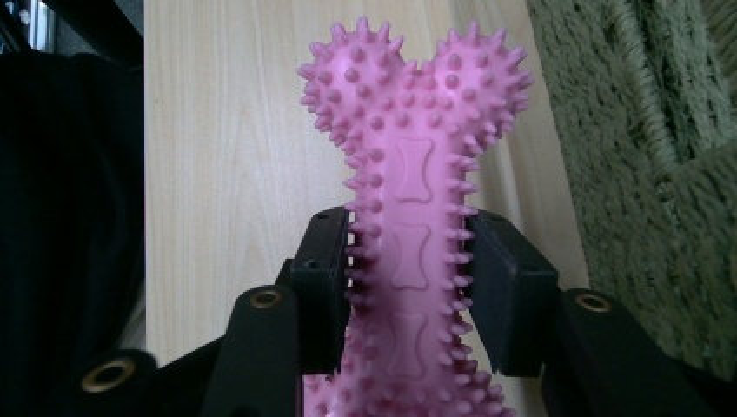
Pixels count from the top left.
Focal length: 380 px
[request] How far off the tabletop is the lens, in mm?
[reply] 204 mm
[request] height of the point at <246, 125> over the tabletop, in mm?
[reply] 0 mm
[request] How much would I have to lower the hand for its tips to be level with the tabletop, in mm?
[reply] 92 mm
